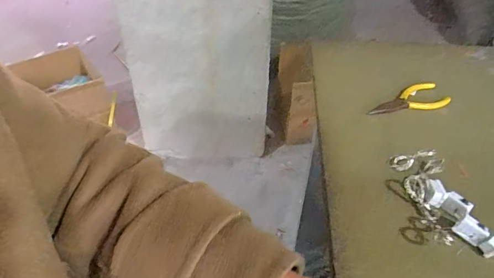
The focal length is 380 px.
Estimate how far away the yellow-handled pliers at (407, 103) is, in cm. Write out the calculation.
Edges: (372, 109), (450, 102)
Physical size across the view ≈ 10.8 cm
Apparent size = sqrt((450 - 372)^2 + (109 - 102)^2) = 78 px
Depth = focal length * physical size / apparent size = 380 * 10.8 / 78 = 52.6 cm
